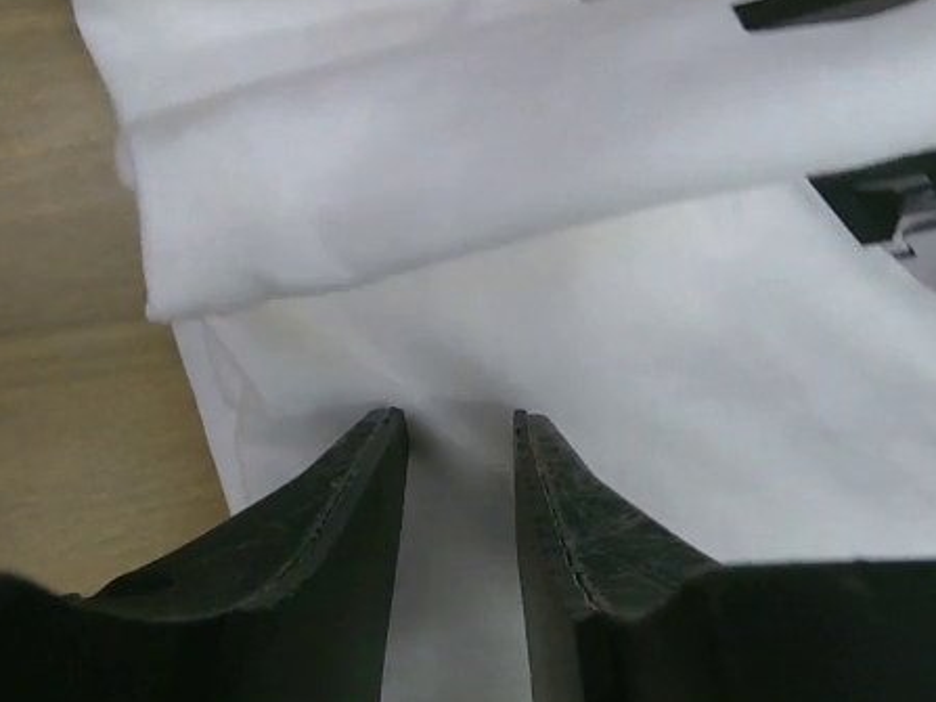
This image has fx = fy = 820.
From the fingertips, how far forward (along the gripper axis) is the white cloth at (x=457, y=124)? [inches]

0.8

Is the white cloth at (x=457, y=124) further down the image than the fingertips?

no

